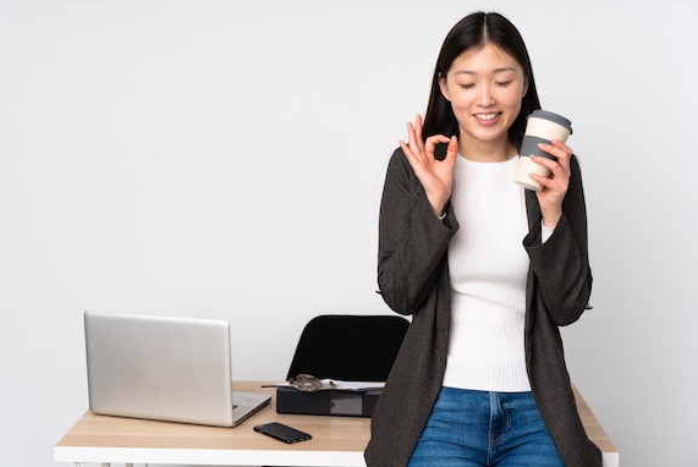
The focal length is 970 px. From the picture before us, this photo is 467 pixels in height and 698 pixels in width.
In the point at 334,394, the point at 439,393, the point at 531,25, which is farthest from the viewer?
the point at 531,25

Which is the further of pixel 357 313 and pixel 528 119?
pixel 357 313

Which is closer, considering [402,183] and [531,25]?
[402,183]

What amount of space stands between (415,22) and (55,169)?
54.5 inches

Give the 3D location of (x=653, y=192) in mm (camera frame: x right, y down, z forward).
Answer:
(1078, -145, 3436)

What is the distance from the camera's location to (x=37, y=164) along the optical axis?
3463 mm

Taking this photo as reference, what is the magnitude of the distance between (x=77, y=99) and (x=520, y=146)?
194 cm

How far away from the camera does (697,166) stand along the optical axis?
3.42 m

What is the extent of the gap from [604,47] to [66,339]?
2.19 metres

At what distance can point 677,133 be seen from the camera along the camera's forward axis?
342 centimetres

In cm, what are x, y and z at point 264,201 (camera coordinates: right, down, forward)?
(-30, -12, 345)

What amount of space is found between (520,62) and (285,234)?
166cm

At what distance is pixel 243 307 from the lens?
348 centimetres

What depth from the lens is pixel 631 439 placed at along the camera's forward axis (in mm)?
3546

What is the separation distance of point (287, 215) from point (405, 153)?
61.5 inches

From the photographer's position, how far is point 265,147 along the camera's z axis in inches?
135

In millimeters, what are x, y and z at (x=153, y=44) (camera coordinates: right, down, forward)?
(-694, -671, 3428)

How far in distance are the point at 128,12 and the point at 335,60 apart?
75 cm

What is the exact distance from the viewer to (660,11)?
3.38 meters

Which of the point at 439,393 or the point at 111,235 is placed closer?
the point at 439,393

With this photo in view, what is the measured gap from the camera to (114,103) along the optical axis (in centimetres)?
344

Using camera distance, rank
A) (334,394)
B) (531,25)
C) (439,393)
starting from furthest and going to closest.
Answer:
(531,25) → (334,394) → (439,393)

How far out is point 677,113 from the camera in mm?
3411
